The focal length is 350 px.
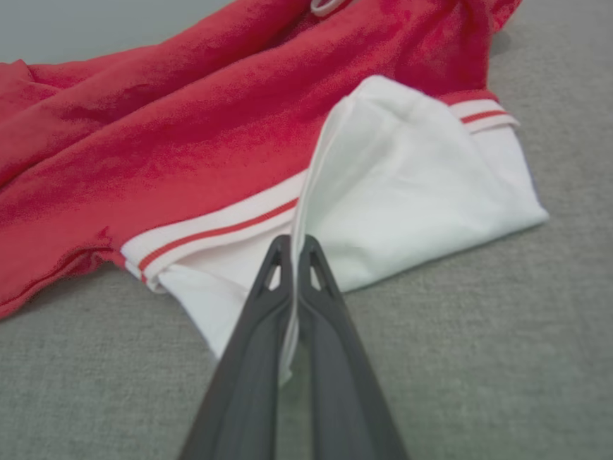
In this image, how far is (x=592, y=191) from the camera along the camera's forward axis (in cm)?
11.8

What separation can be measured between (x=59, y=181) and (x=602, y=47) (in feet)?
0.88

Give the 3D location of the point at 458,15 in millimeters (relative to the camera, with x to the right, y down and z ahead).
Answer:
(59, -83, 131)

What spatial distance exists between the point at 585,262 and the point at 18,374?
0.634 ft

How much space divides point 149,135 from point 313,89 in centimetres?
7.3

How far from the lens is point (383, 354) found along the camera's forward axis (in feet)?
0.33

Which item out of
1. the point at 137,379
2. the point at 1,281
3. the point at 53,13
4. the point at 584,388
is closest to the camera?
the point at 584,388

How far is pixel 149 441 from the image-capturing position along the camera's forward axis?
9.8 cm

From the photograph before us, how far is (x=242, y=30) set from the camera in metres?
0.15

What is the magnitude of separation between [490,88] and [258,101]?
0.353ft

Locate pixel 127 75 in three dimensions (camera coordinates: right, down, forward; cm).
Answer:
(-8.0, -6.9, 15.0)

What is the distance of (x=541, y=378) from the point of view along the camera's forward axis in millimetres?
89

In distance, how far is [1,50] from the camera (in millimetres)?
658

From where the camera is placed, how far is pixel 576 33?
179 millimetres

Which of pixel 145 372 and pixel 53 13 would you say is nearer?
pixel 145 372

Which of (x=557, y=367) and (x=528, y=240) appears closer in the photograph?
(x=557, y=367)

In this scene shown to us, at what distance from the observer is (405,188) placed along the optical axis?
0.386ft
